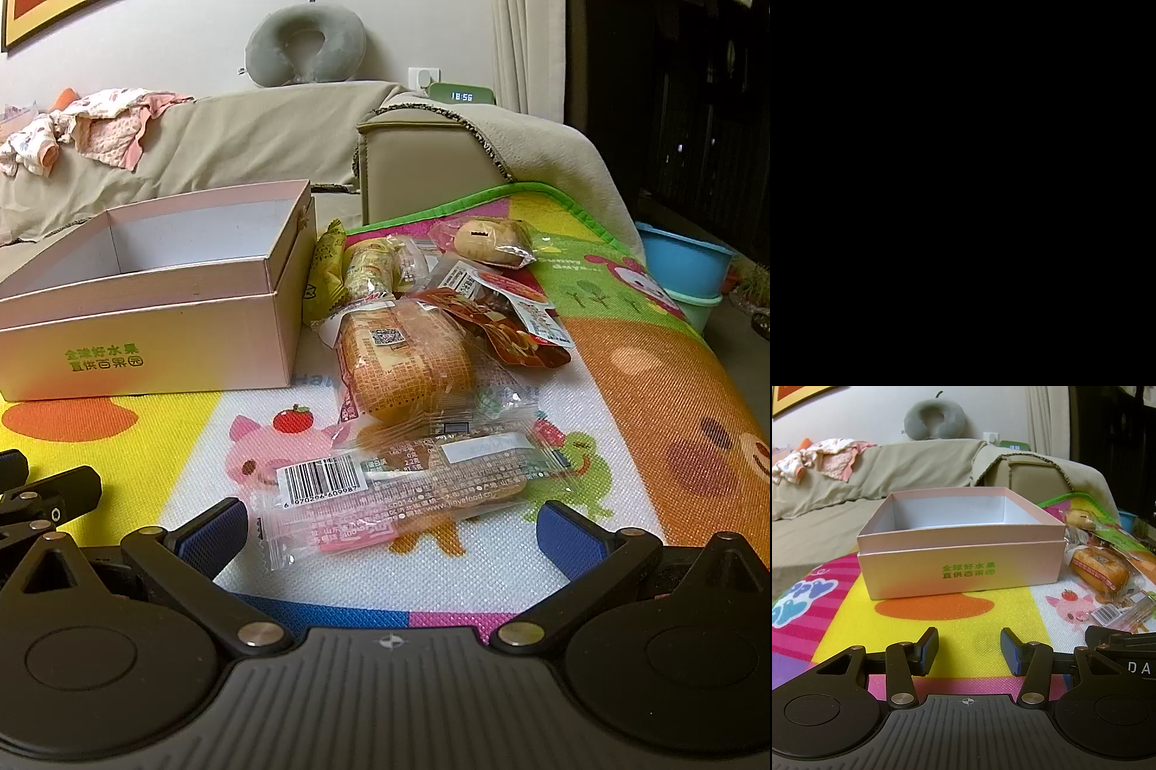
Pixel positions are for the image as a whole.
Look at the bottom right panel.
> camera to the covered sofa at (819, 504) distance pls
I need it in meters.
0.968 meters
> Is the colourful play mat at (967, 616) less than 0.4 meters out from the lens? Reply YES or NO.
YES
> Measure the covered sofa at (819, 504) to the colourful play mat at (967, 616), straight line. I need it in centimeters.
119.4 centimeters
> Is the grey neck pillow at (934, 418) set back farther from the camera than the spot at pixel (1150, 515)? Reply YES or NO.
NO
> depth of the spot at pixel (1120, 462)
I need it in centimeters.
206.3 centimeters
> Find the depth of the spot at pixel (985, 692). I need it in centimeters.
12.6 centimeters
